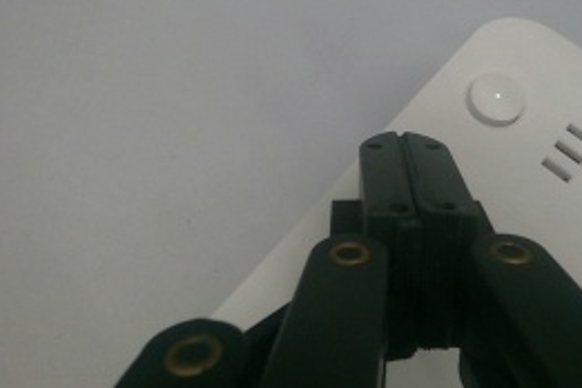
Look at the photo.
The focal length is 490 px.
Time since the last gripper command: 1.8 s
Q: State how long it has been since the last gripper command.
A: 1.8 s
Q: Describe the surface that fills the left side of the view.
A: a plain, light grey surface
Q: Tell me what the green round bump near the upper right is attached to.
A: The bump is white, not green; it's on a white panel.
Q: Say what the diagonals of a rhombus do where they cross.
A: They bisect each other at right angles.
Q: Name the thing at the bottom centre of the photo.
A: a black robot gripper
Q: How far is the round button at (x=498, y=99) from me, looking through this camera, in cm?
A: 12.5
